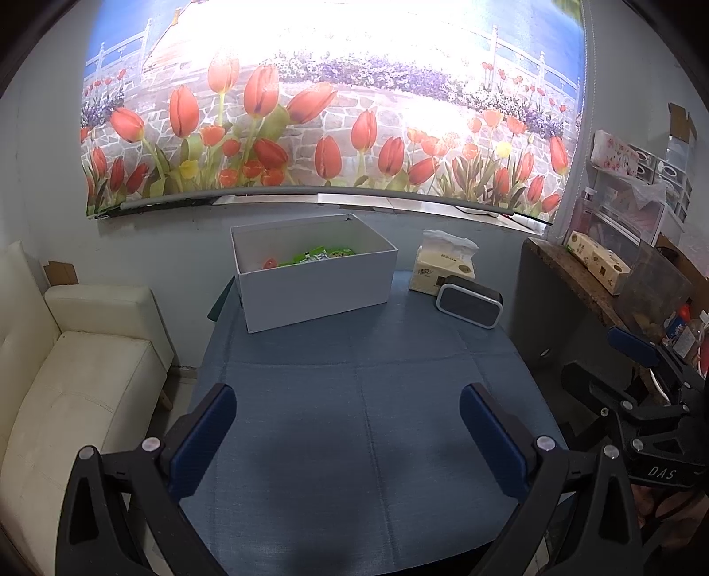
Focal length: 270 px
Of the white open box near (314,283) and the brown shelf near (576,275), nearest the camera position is the white open box.
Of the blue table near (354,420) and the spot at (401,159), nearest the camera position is the blue table near (354,420).
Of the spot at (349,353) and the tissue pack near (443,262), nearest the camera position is the spot at (349,353).
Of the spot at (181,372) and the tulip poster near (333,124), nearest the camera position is the tulip poster near (333,124).
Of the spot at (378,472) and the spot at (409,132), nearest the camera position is the spot at (378,472).
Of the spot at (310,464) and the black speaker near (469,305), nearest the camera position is the spot at (310,464).
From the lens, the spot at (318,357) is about forty-three centimetres away.
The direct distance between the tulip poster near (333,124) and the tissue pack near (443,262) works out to thirty-nine centimetres.
